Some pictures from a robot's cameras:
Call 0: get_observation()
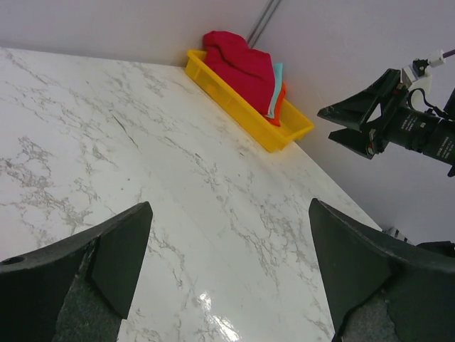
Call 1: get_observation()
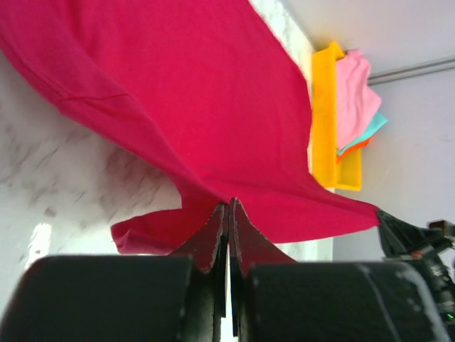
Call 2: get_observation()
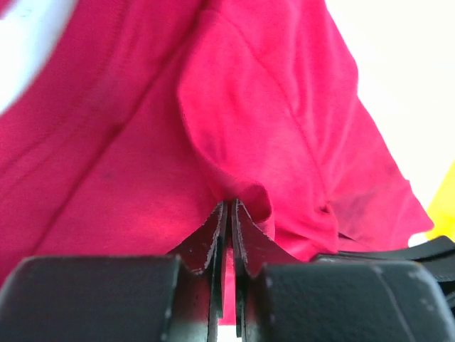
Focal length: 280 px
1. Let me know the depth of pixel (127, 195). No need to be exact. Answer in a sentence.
The picture puts pixel (127, 195) at a depth of 5 inches.
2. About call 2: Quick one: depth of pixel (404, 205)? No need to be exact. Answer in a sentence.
The distance between the lens and pixel (404, 205) is 16 inches.
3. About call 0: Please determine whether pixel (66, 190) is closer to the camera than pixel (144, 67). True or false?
true
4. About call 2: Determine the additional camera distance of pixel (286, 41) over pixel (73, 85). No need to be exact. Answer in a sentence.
The depth of pixel (286, 41) minus the depth of pixel (73, 85) comes out to 2 inches.
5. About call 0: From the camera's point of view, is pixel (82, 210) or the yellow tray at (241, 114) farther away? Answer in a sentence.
Of the yellow tray at (241, 114) and pixel (82, 210), the one sitting further away is the yellow tray at (241, 114).
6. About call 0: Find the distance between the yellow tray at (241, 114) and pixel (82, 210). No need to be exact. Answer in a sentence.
The distance from the yellow tray at (241, 114) to pixel (82, 210) is 19 inches.
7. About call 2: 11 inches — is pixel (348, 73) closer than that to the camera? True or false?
true
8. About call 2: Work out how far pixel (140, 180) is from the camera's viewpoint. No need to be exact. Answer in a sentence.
Pixel (140, 180) is at a depth of 5 inches.
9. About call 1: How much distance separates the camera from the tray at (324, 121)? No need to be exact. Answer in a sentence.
The camera is separated from the tray at (324, 121) by 27 inches.
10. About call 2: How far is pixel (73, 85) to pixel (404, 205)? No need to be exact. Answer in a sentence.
Going straight from pixel (73, 85) to pixel (404, 205) covers 18 inches.
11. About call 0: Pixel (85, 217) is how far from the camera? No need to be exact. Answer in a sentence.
The z-distance from the camera to pixel (85, 217) is 14 inches.
